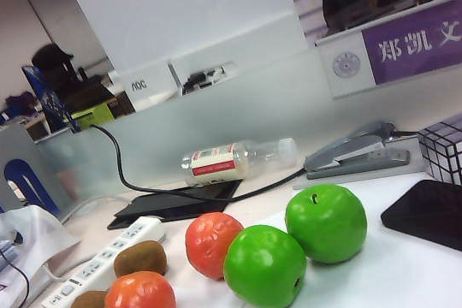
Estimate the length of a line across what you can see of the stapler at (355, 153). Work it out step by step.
Actual size ≈ 5.4 cm
Edge pixels: (352, 132), (358, 171)
Apparent size = √((358 - 352)² + (171 - 132)²) = 39 px
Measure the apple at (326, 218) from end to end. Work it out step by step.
Actual size ≈ 8.1 cm
Edge pixels: (303, 190), (355, 254)
Apparent size = √((355 - 303)² + (254 - 190)²) = 82 px
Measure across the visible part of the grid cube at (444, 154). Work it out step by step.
Actual size ≈ 7.0 cm
Edge pixels: (444, 120), (444, 181)
Apparent size = 181 - 120 = 61 px
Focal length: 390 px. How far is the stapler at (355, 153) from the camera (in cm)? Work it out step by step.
Depth = focal length · actual size / apparent size = 390 · 5.4 / 39 = 54.0 cm
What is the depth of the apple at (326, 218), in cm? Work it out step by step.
Depth = focal length · actual size / apparent size = 390 · 8.1 / 82 = 38.5 cm
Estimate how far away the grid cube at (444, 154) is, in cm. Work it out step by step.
Depth = focal length · actual size / apparent size = 390 · 7.0 / 61 = 44.8 cm
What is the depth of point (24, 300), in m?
0.615
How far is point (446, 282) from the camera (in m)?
0.331
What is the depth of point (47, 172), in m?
0.944
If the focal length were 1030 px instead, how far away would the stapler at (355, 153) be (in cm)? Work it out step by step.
Depth = focal length · actual size / apparent size = 1030 · 5.4 / 39 = 142.6 cm
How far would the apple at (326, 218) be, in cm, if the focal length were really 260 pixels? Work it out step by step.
Depth = focal length · actual size / apparent size = 260 · 8.1 / 82 = 25.7 cm
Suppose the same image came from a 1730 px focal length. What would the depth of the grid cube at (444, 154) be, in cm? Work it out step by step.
Depth = focal length · actual size / apparent size = 1730 · 7.0 / 61 = 198.5 cm
